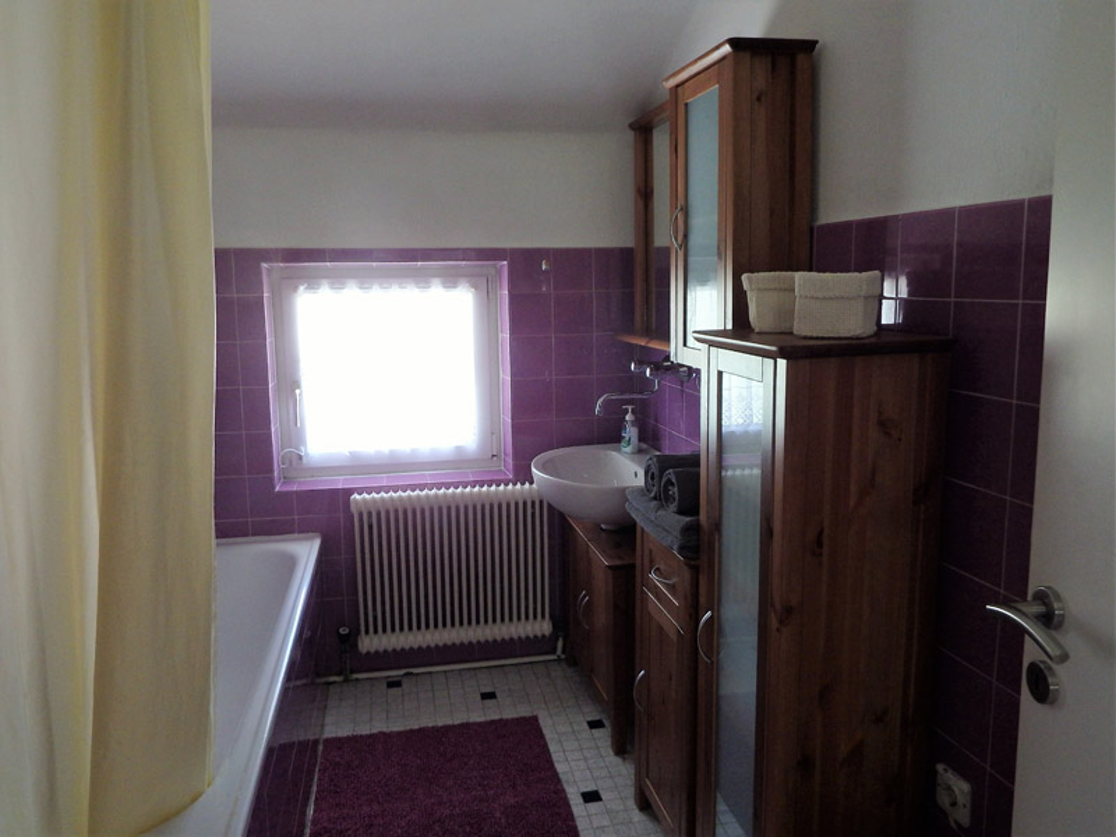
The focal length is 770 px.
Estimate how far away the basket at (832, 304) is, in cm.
142.2
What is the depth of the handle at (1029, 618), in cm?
93.6
